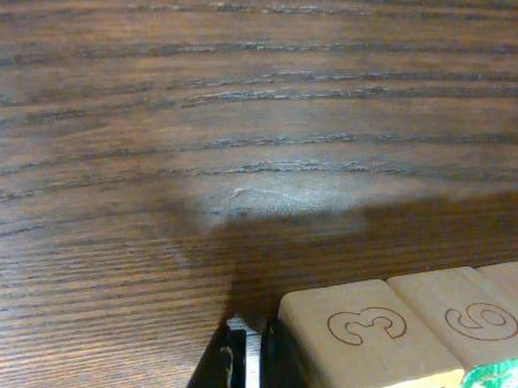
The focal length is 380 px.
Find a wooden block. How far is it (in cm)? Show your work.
Position in the image: (385, 373)
Edges: (300, 351), (446, 349)
Size in the image = sqrt((446 - 300)^2 + (351 - 349)^2) = 146 px
Actual size ≈ 3.1 cm
Depth = focal length * actual size / size in the image = 380 * 3.1 / 146 = 8.1 cm
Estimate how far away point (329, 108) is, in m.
0.07
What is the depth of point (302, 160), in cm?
7.9
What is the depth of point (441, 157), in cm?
8.8
